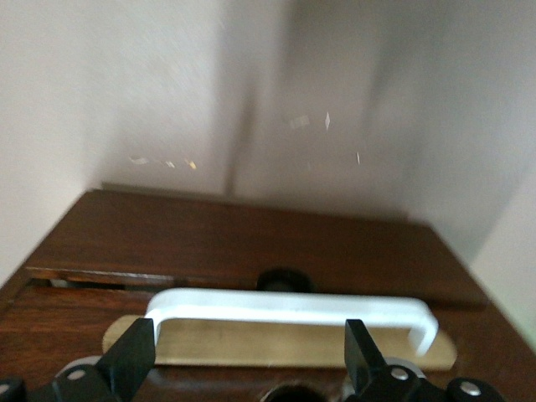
- If I want the fingers aimed exactly at the white handle at x=249, y=306, how do I shift them without going forward? Measure in centimeters. Round it. Just the number. Use signs: + is right and down.
= [0, -1]
